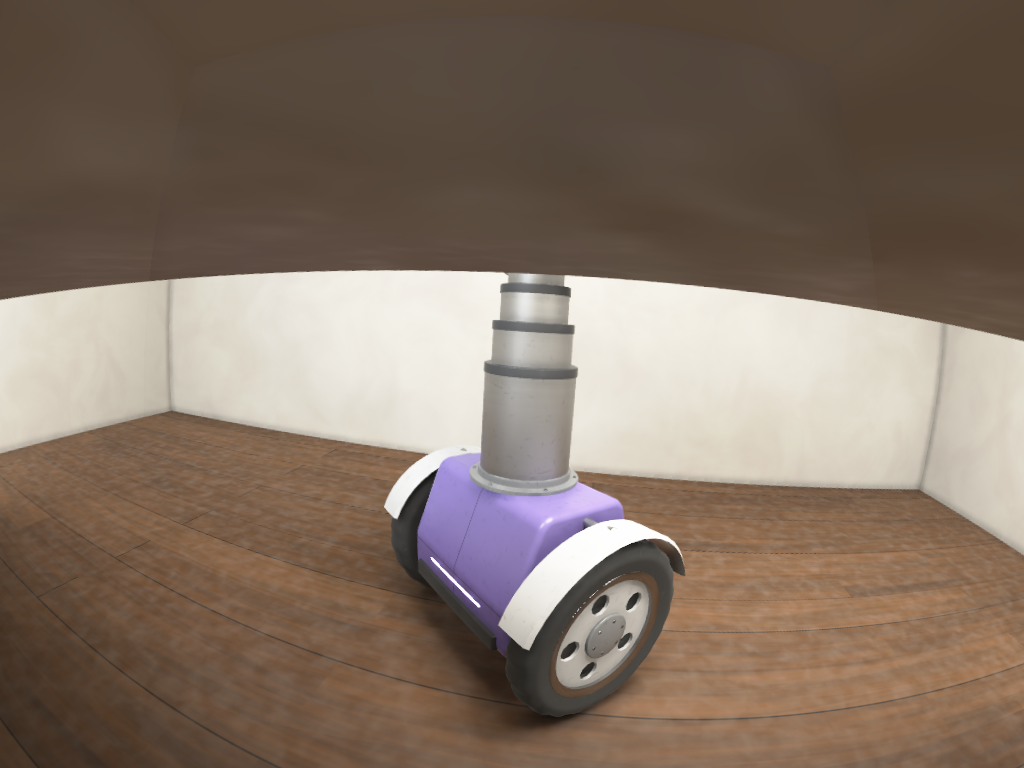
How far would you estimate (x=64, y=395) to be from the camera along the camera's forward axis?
1.68 meters

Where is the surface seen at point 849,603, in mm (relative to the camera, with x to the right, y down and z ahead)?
(896, 583, 922)

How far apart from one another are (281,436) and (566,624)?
2.08 metres

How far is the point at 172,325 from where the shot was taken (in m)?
2.42

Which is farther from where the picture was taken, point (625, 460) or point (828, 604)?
point (625, 460)

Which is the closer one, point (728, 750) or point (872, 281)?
point (872, 281)

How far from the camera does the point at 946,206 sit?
0.06 m

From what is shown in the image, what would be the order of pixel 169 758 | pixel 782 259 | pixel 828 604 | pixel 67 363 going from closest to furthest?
1. pixel 782 259
2. pixel 169 758
3. pixel 828 604
4. pixel 67 363

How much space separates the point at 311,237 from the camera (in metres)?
0.19

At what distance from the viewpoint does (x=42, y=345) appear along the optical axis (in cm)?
151.4

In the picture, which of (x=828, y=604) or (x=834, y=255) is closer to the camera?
(x=834, y=255)

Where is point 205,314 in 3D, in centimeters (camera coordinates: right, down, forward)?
(-181.8, -41.2, 235.1)

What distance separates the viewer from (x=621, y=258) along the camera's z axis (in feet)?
0.72

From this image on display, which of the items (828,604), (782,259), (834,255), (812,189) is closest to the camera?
(812,189)

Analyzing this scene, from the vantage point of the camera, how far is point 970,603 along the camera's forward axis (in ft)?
2.53

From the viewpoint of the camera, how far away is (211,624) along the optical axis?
765 millimetres

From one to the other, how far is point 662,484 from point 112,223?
2008 millimetres

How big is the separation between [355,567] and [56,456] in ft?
5.67

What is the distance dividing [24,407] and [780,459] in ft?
12.04

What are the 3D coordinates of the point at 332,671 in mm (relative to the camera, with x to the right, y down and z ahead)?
(-336, 538, 719)

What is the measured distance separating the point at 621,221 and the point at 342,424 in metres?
2.30

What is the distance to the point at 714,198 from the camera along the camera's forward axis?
0.330ft

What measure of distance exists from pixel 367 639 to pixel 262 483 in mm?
1008
